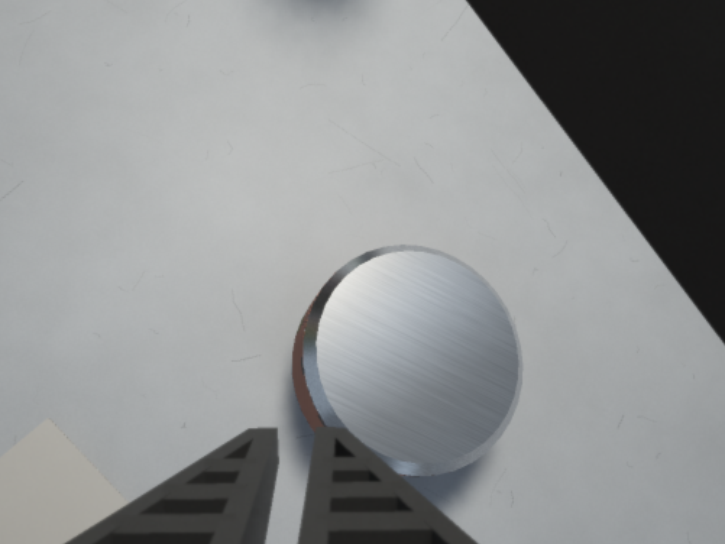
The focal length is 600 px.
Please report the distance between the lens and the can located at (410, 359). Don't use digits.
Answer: Eight inches
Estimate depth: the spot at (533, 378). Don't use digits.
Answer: Ten inches
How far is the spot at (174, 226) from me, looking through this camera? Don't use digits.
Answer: Ten inches
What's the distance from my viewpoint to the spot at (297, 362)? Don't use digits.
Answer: Nine inches
